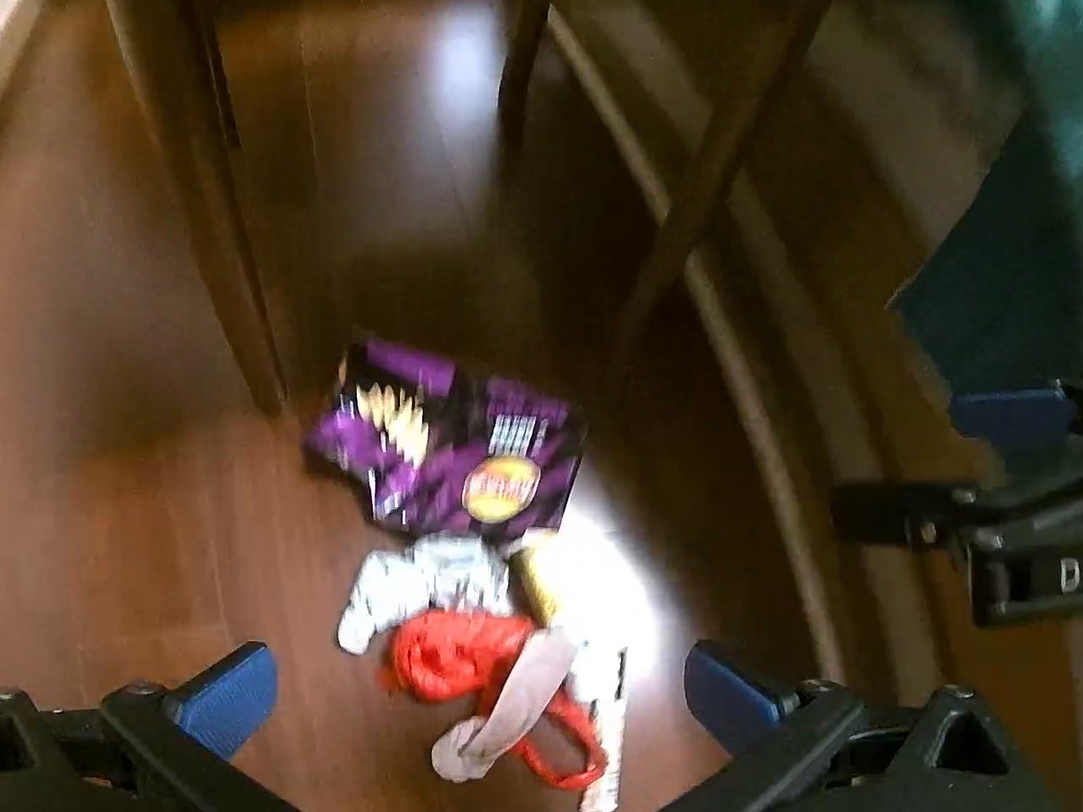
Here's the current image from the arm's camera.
the purple snack bag near [443, 448] overall length: 0.194 m
the purple snack bag near [443, 448] est. width: 0.130 m
